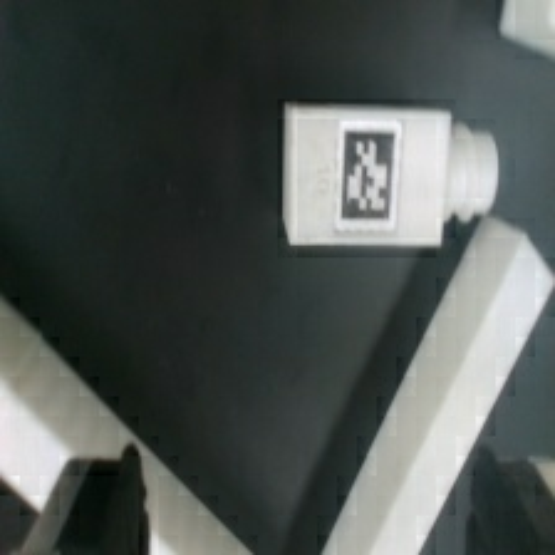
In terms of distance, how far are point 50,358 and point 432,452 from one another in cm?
17.6

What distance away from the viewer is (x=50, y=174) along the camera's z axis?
0.562ft

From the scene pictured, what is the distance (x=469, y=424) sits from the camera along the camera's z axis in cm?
17.7

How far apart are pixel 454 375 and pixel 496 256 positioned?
0.116 feet

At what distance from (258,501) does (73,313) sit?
0.104 m

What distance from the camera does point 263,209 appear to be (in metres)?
0.182

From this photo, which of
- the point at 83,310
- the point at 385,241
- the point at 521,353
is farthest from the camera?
the point at 521,353

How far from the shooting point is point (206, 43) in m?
0.169

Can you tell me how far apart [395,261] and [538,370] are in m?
0.090

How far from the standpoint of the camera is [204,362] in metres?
0.191

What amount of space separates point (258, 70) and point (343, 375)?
0.306ft

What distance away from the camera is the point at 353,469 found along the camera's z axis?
0.679 feet

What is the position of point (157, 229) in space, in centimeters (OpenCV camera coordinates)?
(-5.7, -1.1, 17.9)

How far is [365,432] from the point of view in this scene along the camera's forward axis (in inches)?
8.04

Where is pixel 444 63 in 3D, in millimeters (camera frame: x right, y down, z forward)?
(75, -54, 180)

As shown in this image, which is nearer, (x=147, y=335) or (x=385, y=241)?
(x=385, y=241)

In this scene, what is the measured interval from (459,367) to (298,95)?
9.9 centimetres

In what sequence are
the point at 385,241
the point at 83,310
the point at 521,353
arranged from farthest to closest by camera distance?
the point at 521,353 > the point at 83,310 > the point at 385,241

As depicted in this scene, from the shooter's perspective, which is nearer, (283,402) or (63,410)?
(63,410)

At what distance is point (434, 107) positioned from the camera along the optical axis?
0.183 m

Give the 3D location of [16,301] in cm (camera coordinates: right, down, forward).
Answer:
(-12.0, 0.7, 17.8)

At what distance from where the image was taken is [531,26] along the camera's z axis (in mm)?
172

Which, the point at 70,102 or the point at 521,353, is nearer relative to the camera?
the point at 70,102
